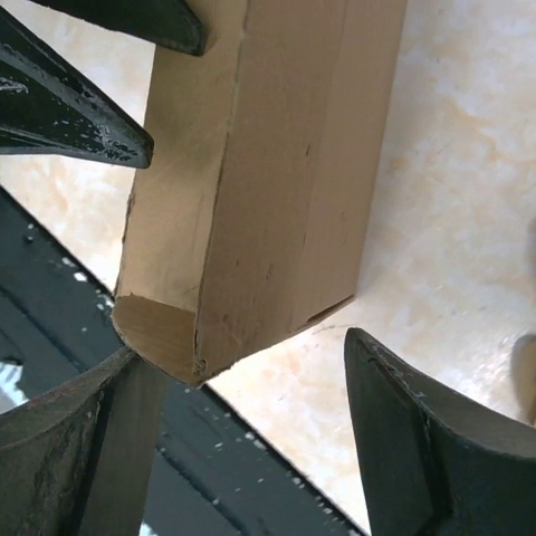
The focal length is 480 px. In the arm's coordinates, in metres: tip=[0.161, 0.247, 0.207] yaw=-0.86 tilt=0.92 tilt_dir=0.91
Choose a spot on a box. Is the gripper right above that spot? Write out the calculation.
Box: pixel (265, 168)
Where the gripper would land: (255, 337)
Gap right in the image ≈ 0.010 m
Gap up in the image ≈ 0.045 m
Image right, in the arm's axes = (cos(yaw), sin(yaw)) = (cos(-0.86), sin(-0.86)) = (0.652, -0.758)
Image up, in the arm's axes = (-sin(yaw), cos(yaw)) = (0.758, 0.652)
Move = gap right × image right + gap up × image up = 0.010 × (0.652, -0.758) + 0.045 × (0.758, 0.652) = (0.041, 0.022) m
Goal = tip + move = (0.161, 0.247) + (0.041, 0.022) = (0.202, 0.269) m
Length of the move = √(0.041² + 0.022²) = 0.047 m
Lined up (within 0.02 m)? 0.047 ≥ 0.02, so no
